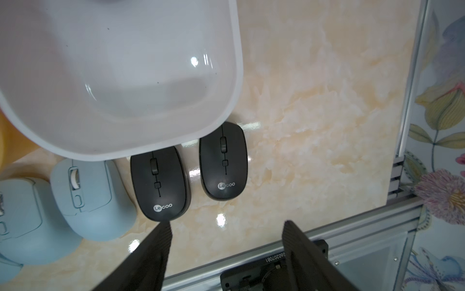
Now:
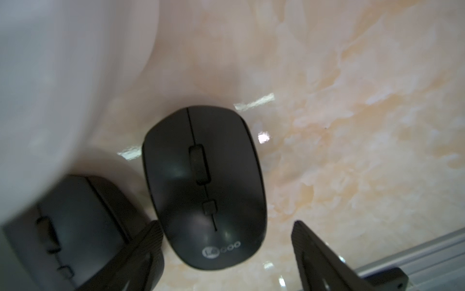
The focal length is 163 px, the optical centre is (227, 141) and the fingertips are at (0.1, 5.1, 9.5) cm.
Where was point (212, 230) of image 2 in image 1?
[224, 174]
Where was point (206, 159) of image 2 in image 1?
[226, 143]
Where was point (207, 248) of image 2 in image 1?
[220, 183]
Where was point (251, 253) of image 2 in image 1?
[238, 194]
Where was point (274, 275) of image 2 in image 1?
[247, 229]
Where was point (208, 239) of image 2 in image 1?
[221, 179]
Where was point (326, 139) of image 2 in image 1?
[278, 145]
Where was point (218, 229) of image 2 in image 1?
[227, 173]
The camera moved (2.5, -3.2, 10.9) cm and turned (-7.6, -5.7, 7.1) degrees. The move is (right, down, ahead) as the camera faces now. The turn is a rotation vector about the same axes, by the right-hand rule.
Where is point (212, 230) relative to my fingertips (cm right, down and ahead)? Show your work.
In image 1: (224, 174)
Lens distortion: small
Corrected for the turn = (224, 174) rotated by (7.6, 5.7, -7.1) degrees = (243, 151)
Disparity in y = 151 - 230 = -79 px
Pixels from centre = 151 - 141 = 10 px
Depth = (focal length * move down - pixels from centre * move ahead) / disparity = (163 * (-3.2) - 10 * 10.9) / (-79) = (-521.6 - 109) / (-79) = -630.6 / (-79) = 8.0 cm
Right of the camera: about -0.8 cm
Down from the camera: about 4.1 cm
From the fingertips = (right, down, depth) - fingertips = (-0.8, 4.1, 8.0) - (0.1, 5.1, 9.5) = (-0.9, -1.0, -1.5) cm
Is that point where the fingertips would close? maybe
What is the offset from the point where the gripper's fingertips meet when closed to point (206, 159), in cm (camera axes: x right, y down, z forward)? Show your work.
In image 1: (226, 143)
Lens distortion: small
Corrected for the turn = (226, 143) rotated by (7.6, 5.7, -7.1) degrees = (241, 120)
Disparity in y = 120 - 159 = -39 px
Pixels from centre = 120 - 141 = -21 px
Depth = (focal length * move down - pixels from centre * move ahead) / disparity = (163 * (-3.2) - (-21) * 10.9) / (-39) = (-521.6 - (-228.9)) / (-39) = -292.7 / (-39) = 7.5 cm
Right of the camera = (x - centre x) * depth / focal length = (206 - 227) * 7.5 / 163 = -1.0 cm
Down from the camera = (y - centre y) * depth / focal length = (159 - 141) * 7.5 / 163 = 0.8 cm
From the fingertips = (right, down, depth) - fingertips = (-1.0, 0.8, 7.5) - (0.1, 5.1, 9.5) = (-1.1, -4.3, -2.0) cm
Is that point where the fingertips would close? no
